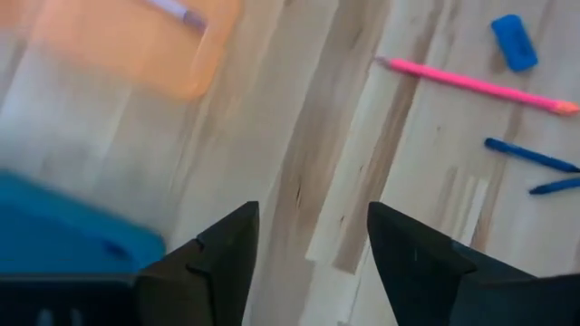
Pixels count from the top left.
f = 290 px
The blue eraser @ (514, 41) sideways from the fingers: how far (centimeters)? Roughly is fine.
I'd say 19 cm right.
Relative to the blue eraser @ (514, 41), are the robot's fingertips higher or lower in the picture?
The robot's fingertips are lower in the picture.
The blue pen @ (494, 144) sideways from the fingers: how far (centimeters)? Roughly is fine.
I'd say 17 cm right.
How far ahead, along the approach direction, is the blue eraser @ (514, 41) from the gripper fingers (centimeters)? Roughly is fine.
I'd say 18 cm.
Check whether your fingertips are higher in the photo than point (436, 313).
Yes.
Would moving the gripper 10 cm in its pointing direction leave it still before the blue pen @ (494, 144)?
yes
